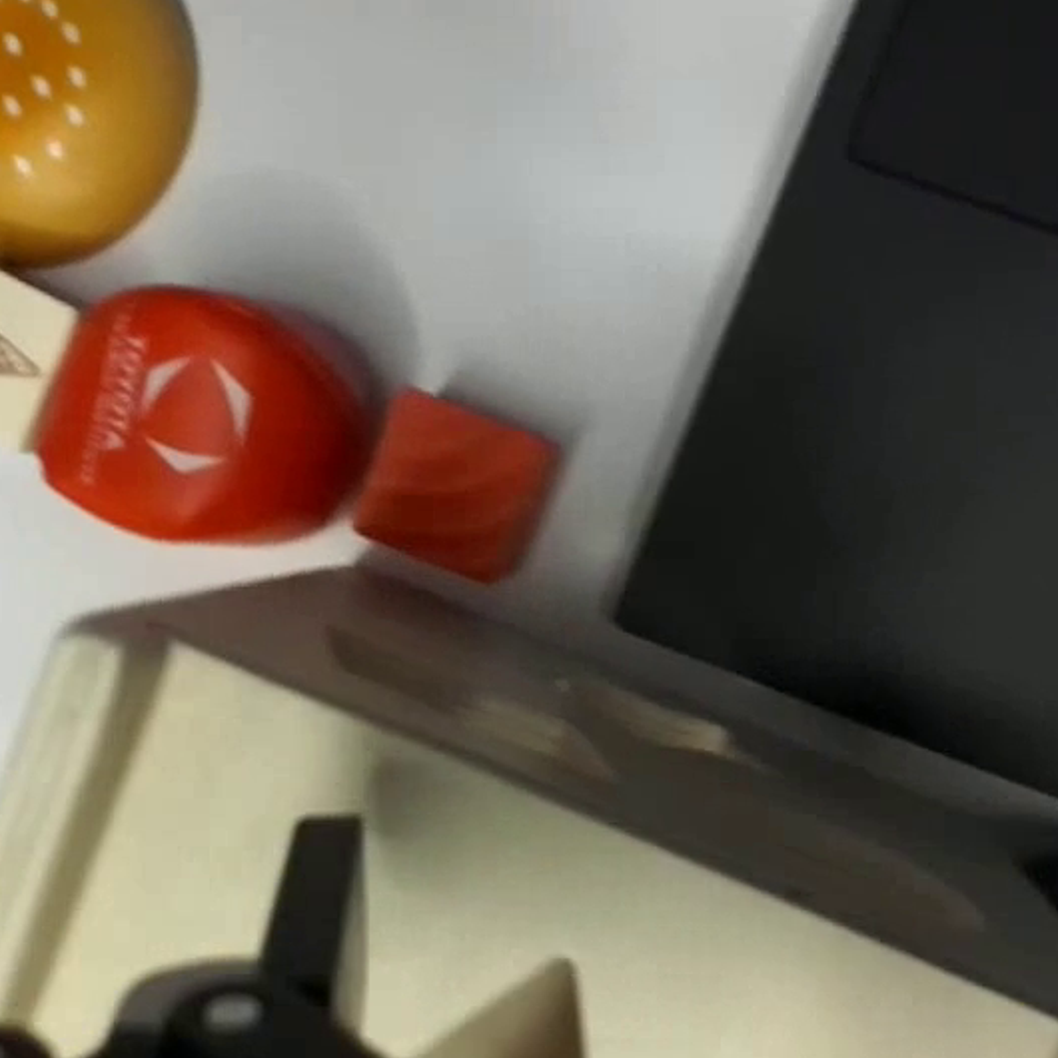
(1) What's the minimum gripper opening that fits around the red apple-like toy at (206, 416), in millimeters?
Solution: 57 mm
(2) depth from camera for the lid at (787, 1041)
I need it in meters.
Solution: 0.164 m
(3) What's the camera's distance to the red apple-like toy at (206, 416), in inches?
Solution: 10.1 in
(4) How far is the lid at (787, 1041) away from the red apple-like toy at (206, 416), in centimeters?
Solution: 15.1 cm
